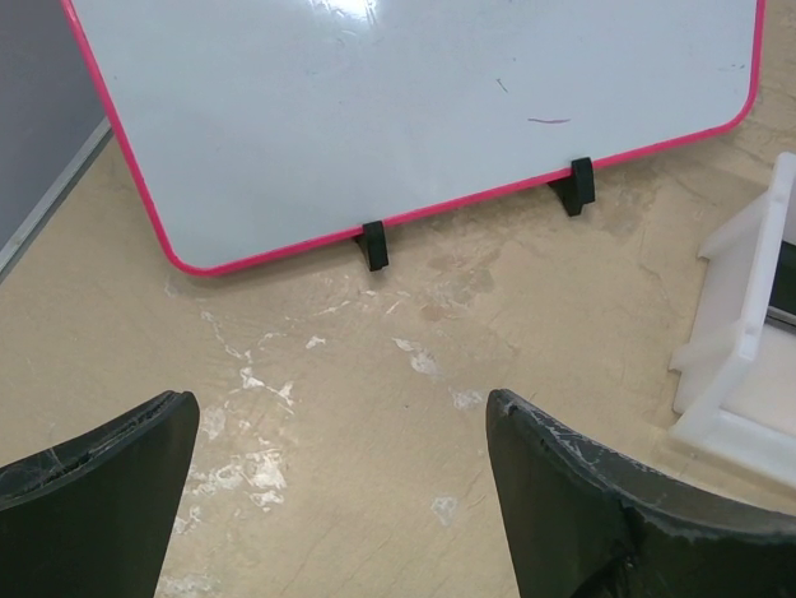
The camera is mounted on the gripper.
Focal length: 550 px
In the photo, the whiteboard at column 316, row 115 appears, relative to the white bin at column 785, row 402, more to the left.
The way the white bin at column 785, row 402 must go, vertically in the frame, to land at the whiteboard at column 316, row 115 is up.
